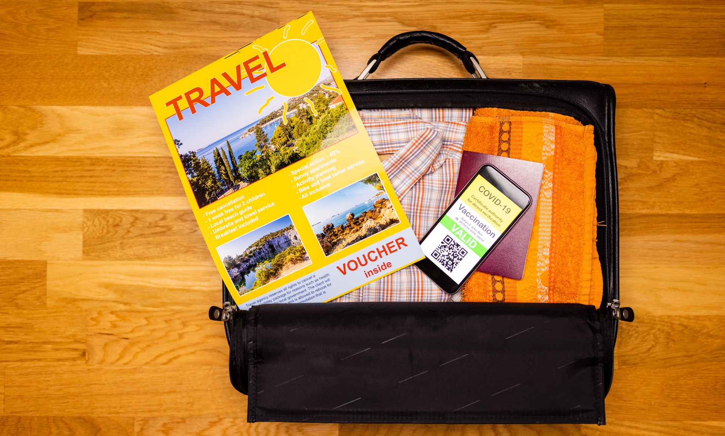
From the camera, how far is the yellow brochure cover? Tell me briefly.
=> That's 526 millimeters.
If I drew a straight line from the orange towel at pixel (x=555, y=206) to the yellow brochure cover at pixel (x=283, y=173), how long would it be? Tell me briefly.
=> I get 299 millimeters.
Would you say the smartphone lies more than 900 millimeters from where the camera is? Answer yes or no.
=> No.
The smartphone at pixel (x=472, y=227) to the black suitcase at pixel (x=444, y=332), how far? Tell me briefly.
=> I get 118 millimeters.
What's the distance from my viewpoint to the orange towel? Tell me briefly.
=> Its depth is about 515 millimeters.
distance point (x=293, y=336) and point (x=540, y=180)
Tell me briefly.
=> Around 308 millimeters, point to point.
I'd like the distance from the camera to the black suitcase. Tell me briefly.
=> Maybe 478 millimeters.
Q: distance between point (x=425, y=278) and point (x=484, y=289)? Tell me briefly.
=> Approximately 65 millimeters.
